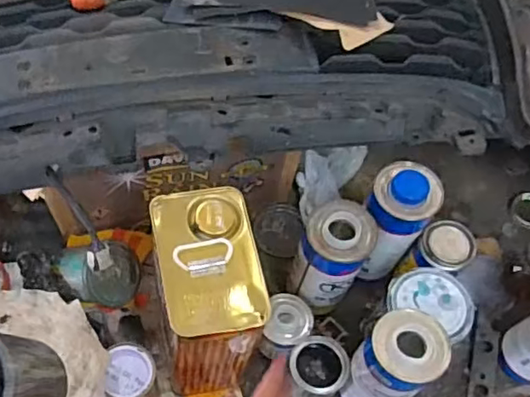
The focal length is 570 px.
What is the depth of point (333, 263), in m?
0.695
